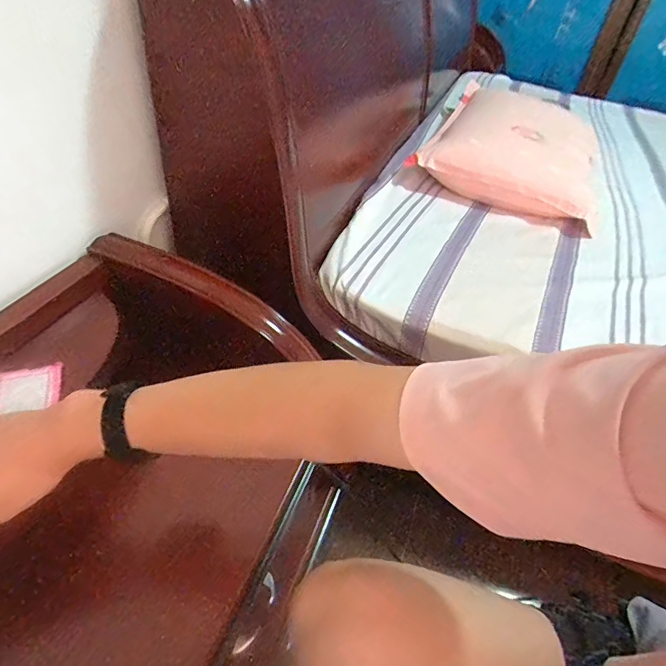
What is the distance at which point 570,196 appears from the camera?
3.530 feet

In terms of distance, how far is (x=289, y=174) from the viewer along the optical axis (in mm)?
635

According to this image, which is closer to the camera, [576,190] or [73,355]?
[73,355]

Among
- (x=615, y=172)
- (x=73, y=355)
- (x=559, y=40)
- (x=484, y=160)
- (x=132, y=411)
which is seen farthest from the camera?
(x=559, y=40)

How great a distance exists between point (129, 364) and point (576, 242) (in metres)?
0.866

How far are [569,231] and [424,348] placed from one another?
472 mm

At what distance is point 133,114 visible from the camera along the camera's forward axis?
0.603 metres

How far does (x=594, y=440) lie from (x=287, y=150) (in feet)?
1.773

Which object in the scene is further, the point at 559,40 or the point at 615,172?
the point at 559,40

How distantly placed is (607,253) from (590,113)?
93.6 cm

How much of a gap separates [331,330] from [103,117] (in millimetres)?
451

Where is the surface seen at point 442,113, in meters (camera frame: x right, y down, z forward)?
(0.342, -0.684, 1.402)

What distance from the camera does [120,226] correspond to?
686 mm

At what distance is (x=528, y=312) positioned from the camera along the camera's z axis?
826mm

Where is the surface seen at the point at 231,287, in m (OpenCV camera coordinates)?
(-0.130, -0.058, 0.579)

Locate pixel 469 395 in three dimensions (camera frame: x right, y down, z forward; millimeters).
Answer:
(77, 35, 255)

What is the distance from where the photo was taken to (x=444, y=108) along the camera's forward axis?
1.384m

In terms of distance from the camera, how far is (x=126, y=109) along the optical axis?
0.599 metres

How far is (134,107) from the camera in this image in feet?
1.963

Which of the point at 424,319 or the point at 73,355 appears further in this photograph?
the point at 424,319

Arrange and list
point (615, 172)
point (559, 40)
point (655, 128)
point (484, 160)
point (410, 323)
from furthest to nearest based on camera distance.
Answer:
point (559, 40)
point (655, 128)
point (615, 172)
point (484, 160)
point (410, 323)

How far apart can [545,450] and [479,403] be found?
4.0 cm

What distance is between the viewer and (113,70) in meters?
0.566
